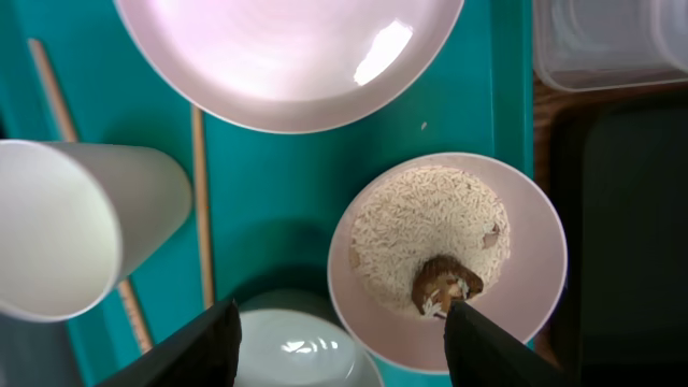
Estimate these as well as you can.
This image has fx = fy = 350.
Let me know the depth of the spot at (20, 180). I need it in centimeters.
14
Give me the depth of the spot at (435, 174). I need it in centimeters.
20
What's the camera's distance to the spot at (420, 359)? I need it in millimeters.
189
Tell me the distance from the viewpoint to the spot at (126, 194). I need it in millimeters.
151
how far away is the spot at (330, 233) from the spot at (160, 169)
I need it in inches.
4
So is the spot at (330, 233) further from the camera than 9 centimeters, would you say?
Yes
